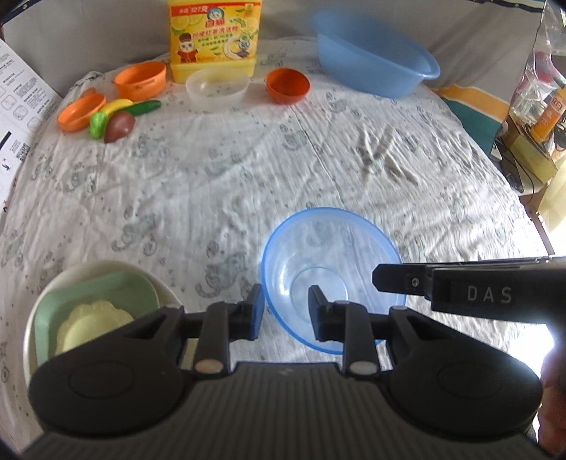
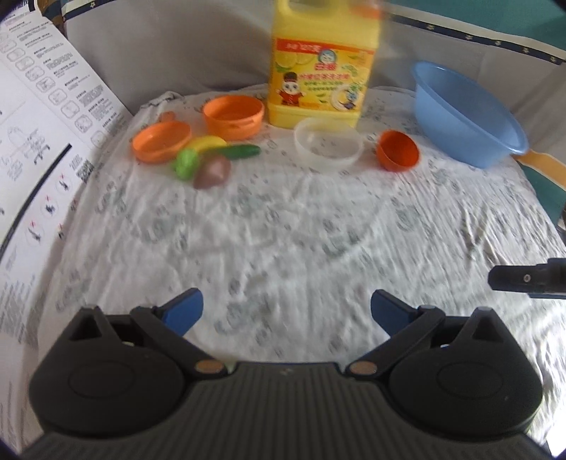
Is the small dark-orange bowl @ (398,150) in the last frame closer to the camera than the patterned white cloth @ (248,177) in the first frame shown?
Nope.
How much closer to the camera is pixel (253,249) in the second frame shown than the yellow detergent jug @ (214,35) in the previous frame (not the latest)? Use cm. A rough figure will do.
6
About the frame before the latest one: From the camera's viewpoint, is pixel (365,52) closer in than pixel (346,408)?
Nope.
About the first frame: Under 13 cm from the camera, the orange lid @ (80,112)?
Nope.
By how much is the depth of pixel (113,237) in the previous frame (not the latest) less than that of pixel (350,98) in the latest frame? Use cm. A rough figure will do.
13
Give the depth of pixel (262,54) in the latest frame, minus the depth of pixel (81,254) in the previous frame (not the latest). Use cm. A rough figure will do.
22
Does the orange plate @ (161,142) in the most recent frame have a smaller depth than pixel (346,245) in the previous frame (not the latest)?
Nope.
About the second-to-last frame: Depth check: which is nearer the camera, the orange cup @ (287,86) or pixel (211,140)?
pixel (211,140)
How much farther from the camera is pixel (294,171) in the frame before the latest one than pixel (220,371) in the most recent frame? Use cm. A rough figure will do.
24
